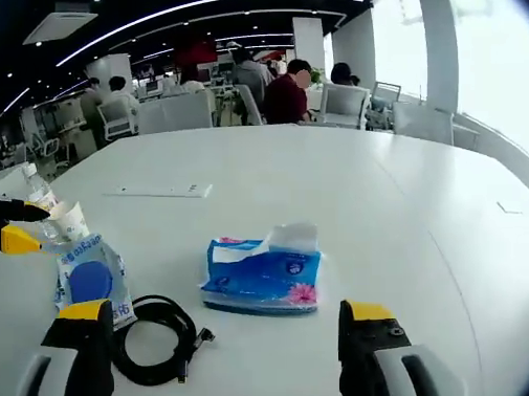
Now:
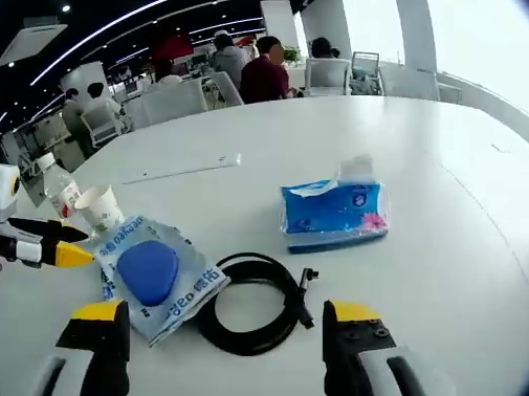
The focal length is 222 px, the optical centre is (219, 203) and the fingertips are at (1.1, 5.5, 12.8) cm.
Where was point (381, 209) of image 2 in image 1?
[319, 281]
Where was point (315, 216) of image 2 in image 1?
[237, 277]
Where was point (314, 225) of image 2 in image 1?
[231, 287]
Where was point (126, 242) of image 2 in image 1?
[82, 257]
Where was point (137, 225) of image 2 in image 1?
[95, 243]
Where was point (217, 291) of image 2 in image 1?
[124, 325]
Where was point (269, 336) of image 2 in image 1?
[155, 374]
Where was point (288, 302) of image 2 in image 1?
[178, 351]
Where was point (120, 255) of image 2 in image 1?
[75, 267]
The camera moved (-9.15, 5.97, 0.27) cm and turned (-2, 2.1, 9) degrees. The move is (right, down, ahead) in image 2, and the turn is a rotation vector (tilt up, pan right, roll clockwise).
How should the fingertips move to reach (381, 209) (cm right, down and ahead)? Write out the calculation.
Match in image 1: (319, 281)
Lens distortion: too large to triangulate
Estimated depth ~ 24.1 cm
Right of the camera ~ 21.9 cm
Down from the camera ~ 0.7 cm
From the fingertips = (right, down, depth) - fingertips = (21.9, 0.7, 24.1) - (1.1, 5.5, 12.8) = (20.8, -4.8, 11.3) cm
If I closed now, would that point be between the fingertips? no
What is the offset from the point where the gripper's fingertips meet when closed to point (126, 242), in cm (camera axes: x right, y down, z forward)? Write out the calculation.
Match in image 1: (82, 257)
Lens distortion: too large to triangulate
Estimated depth ~ 32.7 cm
Right of the camera ~ -14.9 cm
Down from the camera ~ 6.2 cm
From the fingertips = (right, down, depth) - fingertips = (-14.9, 6.2, 32.7) - (1.1, 5.5, 12.8) = (-16.0, 0.7, 19.9) cm
If I closed now, would that point be between the fingertips? no
